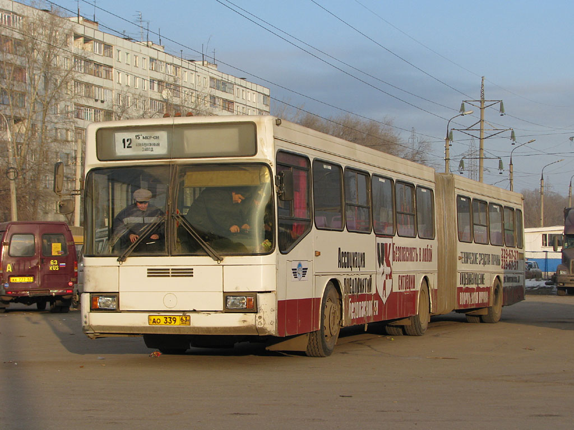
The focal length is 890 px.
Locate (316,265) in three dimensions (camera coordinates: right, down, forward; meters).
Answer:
(0.39, 0.66, 11.76)

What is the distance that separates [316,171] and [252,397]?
419cm

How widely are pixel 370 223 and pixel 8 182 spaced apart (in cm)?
4686

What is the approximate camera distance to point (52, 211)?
63.1 m

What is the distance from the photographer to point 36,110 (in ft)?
189

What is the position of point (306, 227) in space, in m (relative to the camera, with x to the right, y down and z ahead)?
(0.25, 0.16, 11.48)

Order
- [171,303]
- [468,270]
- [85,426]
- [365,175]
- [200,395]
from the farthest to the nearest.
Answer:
1. [468,270]
2. [365,175]
3. [171,303]
4. [200,395]
5. [85,426]

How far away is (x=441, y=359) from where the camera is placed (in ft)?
40.6

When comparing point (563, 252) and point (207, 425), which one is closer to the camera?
point (207, 425)

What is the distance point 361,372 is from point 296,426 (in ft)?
12.0

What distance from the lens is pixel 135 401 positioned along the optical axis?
839 centimetres

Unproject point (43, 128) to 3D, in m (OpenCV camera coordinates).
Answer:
(-15.53, -5.52, 56.94)

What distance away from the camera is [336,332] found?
40.8 ft

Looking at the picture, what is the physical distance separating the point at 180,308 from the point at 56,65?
49.8 meters

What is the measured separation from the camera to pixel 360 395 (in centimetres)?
888

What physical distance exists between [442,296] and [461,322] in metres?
4.13

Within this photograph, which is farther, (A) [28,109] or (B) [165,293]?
(A) [28,109]

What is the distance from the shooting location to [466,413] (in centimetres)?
790

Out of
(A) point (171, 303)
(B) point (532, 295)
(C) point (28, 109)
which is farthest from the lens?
(C) point (28, 109)

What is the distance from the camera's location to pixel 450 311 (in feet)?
58.9

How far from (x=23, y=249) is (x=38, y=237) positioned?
0.54 meters

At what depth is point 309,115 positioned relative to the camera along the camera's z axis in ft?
228

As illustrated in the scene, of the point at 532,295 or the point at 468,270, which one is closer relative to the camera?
the point at 468,270
